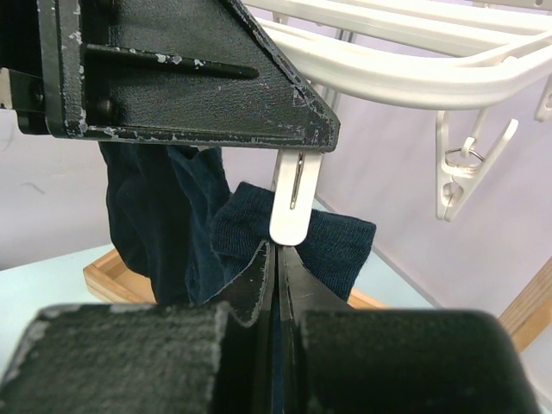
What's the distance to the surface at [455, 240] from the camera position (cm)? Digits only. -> 61.2
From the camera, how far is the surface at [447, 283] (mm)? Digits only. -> 644
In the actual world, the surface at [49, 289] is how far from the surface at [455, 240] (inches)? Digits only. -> 27.5
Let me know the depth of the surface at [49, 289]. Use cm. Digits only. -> 53.5
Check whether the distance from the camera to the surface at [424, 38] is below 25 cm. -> yes
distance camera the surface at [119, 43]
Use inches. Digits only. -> 3.8
